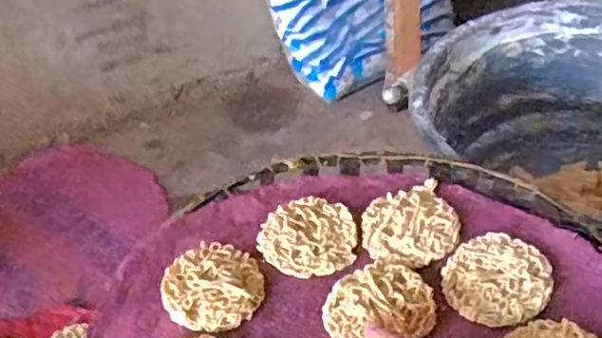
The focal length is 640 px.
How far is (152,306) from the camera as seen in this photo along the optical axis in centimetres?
47.4

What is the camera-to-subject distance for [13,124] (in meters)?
0.958

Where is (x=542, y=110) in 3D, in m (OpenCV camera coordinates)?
(0.339, -0.082, 0.890)

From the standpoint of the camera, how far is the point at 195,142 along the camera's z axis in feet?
3.294

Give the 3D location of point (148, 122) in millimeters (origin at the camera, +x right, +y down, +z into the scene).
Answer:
(-240, -74, 1027)

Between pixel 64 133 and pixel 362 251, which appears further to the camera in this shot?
pixel 64 133

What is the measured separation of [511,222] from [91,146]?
69.6 cm

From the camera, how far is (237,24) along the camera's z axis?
3.454 ft

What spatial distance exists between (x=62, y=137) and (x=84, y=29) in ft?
0.555

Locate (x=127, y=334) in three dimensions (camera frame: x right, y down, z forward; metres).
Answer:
(-0.122, 0.117, 0.457)

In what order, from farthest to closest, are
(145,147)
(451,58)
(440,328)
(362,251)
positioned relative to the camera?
(145,147)
(451,58)
(362,251)
(440,328)

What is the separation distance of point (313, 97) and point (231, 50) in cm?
15.8

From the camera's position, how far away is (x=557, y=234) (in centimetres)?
47.9

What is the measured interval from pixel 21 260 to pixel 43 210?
0.299 feet

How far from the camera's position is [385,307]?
1.455 feet

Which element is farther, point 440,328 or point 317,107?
point 317,107

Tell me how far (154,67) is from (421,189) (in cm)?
60.7

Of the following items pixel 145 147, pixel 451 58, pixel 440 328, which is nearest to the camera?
pixel 440 328

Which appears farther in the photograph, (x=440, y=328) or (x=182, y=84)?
(x=182, y=84)

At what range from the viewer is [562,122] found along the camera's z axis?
88.9cm

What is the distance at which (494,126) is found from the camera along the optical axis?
896mm

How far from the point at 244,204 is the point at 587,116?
564 mm

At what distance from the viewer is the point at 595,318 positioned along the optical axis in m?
0.430
